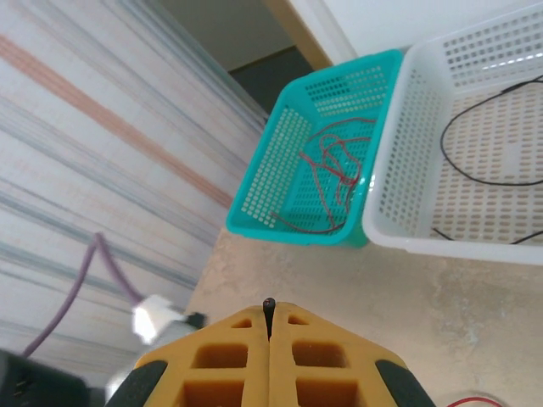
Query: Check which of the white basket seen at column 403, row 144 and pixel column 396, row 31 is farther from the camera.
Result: pixel column 396, row 31
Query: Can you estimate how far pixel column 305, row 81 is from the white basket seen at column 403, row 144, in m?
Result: around 0.287 m
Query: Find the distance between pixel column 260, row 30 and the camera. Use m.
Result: around 2.699 m
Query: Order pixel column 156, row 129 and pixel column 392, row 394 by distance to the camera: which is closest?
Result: pixel column 392, row 394
